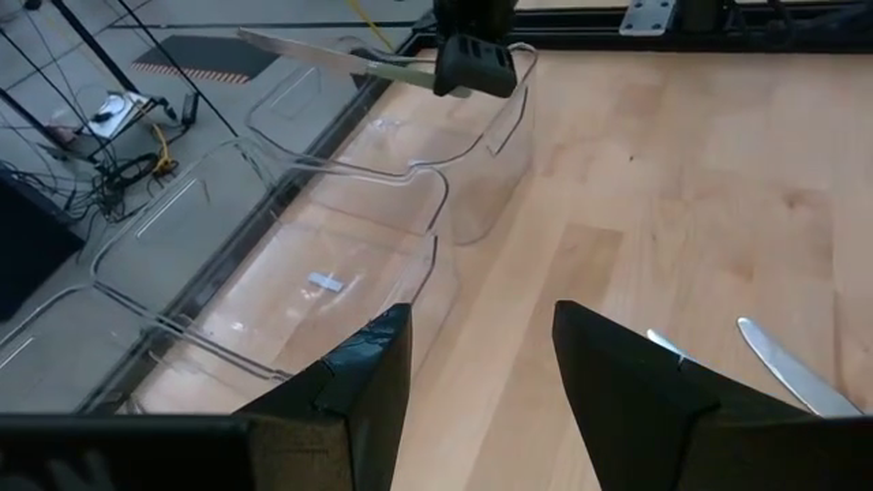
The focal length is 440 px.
Query: Check the distance from my fingertips to the thin blade near 810,389.
1: 19.7 inches
2: 5.7 inches
3: 3.1 inches
4: 10.6 inches
Result: 4: 10.6 inches
